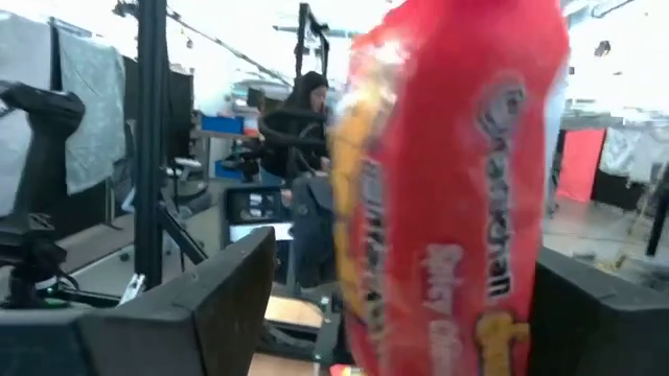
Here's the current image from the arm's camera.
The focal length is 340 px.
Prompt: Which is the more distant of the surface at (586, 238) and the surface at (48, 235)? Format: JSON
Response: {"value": "surface at (586, 238)"}

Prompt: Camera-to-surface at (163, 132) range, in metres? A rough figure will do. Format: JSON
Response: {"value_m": 0.54}

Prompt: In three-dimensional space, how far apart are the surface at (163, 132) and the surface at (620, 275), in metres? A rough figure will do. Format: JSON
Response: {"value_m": 3.86}

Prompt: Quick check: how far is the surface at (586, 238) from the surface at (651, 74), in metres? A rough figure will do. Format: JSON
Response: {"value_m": 2.00}

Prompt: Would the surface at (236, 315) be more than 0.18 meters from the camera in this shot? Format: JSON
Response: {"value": false}

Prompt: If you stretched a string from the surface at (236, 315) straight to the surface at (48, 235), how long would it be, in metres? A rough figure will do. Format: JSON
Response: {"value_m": 0.74}

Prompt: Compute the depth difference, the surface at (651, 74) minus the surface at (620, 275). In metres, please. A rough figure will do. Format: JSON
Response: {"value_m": 0.83}

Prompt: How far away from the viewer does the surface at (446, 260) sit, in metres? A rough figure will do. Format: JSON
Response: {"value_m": 0.07}

